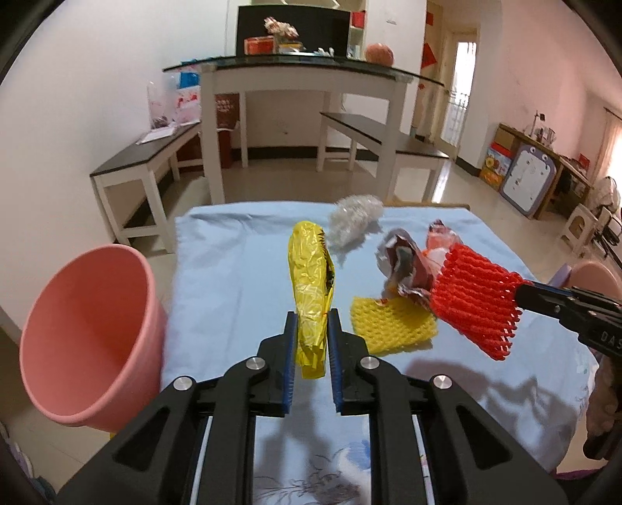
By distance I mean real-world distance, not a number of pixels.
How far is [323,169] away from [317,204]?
149.3cm

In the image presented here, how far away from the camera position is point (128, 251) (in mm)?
214

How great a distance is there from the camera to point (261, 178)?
155.4 centimetres

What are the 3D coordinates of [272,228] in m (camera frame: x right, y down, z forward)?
(-0.051, -0.037, 0.309)

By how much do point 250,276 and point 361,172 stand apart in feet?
5.64

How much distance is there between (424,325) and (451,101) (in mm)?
3658

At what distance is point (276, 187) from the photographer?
1463 millimetres

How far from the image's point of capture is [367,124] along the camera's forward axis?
1.19 metres

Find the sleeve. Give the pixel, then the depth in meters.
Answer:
[474, 299], 0.127 meters

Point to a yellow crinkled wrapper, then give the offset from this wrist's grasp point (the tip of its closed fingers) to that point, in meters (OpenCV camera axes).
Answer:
(311, 280), offset (0.000, -0.022, 0.001)

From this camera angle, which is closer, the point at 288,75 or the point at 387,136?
the point at 288,75

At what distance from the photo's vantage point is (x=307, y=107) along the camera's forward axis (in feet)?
5.29

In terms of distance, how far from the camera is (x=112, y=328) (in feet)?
0.83

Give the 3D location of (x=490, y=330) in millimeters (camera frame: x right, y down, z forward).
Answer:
(121, 50, 124)

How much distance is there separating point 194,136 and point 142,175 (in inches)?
36.82

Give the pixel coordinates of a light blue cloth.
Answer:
(233, 272)

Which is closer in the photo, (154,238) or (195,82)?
(154,238)

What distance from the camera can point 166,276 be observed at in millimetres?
856

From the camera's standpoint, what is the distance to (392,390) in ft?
0.21

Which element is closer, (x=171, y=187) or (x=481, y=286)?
(x=481, y=286)
